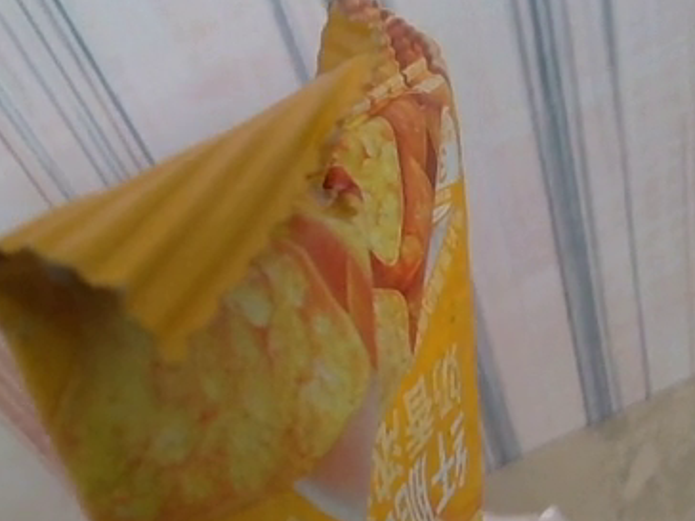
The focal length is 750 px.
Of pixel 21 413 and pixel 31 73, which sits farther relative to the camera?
pixel 21 413

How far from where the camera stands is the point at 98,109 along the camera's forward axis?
351 mm

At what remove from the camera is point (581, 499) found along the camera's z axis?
557mm

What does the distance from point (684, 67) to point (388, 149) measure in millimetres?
402

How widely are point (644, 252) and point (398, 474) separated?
45.3cm

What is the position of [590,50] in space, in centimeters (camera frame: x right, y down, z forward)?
(12.9, -11.2, 41.6)

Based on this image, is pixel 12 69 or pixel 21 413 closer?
pixel 12 69

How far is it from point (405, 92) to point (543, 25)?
12.63 inches

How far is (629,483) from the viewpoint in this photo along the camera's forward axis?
0.554 metres

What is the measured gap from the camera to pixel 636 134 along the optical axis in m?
0.457

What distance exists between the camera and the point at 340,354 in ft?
0.222

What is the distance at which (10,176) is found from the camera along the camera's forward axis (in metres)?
0.354

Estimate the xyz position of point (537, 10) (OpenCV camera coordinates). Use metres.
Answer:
(0.096, -0.126, 0.394)

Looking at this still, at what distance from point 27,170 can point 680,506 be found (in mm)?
480

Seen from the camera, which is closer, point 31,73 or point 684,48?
point 31,73

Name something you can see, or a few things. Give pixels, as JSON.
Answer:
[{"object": "glossy orange foil packet", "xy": [314, 428]}]

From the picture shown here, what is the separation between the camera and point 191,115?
367 millimetres

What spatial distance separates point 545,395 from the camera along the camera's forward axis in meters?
0.568
